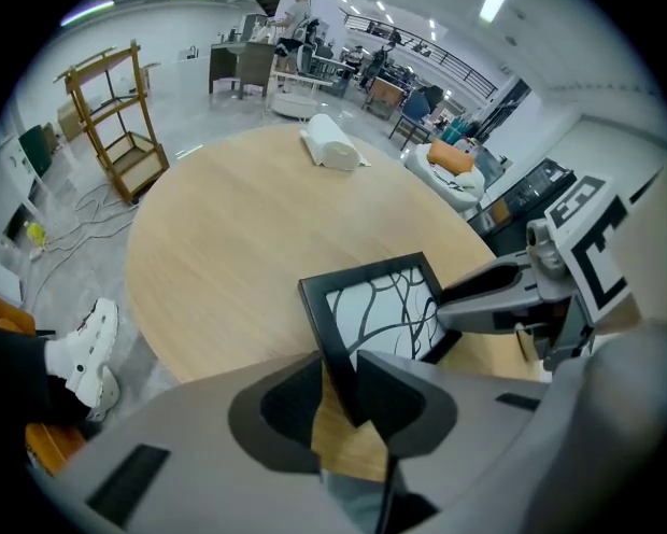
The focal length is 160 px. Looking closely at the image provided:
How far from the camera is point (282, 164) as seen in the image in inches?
7.47

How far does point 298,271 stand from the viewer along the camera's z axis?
13.1 cm

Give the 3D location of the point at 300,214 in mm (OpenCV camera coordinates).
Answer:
(-33, -53, 160)

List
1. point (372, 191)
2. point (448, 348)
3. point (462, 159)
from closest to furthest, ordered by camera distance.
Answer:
point (448, 348)
point (372, 191)
point (462, 159)

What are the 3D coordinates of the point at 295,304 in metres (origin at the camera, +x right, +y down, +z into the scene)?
(-0.029, 0.028, 0.118)

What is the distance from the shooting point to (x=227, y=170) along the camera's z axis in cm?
15.6

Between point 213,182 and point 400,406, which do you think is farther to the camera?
point 213,182

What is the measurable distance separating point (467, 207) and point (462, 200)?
0.14 m

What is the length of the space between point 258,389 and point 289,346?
4.9 cm

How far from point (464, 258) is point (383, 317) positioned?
22.9 centimetres

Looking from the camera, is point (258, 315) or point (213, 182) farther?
point (213, 182)

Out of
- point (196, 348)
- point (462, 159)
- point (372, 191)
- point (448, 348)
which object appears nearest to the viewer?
point (196, 348)

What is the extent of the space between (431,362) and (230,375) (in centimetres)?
15.8

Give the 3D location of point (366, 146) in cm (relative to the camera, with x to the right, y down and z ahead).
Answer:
(7.2, -27.1, 31.5)

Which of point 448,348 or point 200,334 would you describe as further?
point 448,348

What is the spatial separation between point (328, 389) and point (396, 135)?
3254 millimetres

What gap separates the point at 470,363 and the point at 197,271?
30.1cm

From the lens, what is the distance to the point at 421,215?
0.25 m

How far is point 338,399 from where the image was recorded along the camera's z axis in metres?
0.09

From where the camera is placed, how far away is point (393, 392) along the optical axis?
0.208ft

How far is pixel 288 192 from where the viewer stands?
0.556ft

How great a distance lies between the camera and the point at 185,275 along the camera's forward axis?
0.10 meters

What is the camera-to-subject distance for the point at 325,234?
0.520ft
